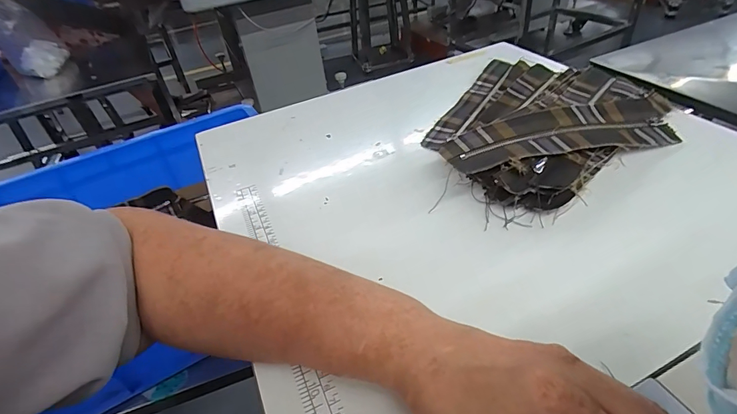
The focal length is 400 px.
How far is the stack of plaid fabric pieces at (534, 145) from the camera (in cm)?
47.2
